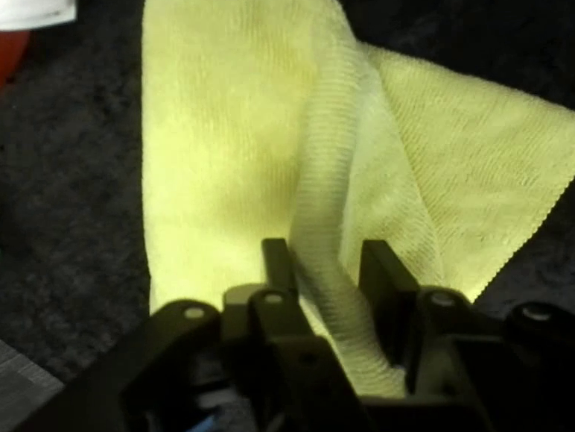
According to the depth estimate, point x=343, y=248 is 17 centimeters from the camera.
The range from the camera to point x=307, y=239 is 16 centimeters.
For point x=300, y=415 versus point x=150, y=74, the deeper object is point x=150, y=74.
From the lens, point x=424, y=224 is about 21 centimeters away.
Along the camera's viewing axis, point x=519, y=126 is 20 centimeters out.
